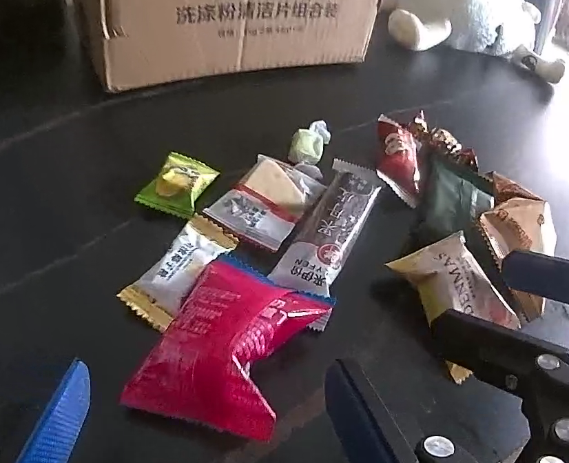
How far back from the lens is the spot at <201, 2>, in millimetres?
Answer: 249
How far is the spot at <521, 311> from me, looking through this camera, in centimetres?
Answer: 21.3
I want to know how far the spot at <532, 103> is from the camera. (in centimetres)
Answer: 43.3
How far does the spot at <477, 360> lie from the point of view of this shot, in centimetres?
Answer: 12.4
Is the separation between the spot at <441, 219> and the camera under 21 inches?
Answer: Yes.
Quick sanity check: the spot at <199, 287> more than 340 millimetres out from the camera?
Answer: No.
